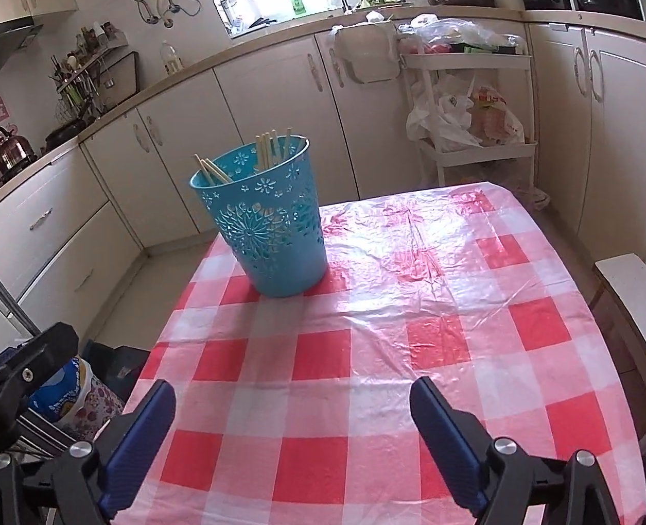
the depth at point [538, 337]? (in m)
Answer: 0.239
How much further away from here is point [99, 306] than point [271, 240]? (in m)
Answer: 0.807
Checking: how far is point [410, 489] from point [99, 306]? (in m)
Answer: 1.410
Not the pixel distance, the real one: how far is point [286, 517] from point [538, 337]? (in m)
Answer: 0.263
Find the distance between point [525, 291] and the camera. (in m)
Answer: 0.285
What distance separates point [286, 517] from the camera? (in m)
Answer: 0.172
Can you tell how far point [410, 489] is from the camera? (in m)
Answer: 0.174
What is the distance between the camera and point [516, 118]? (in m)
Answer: 0.772
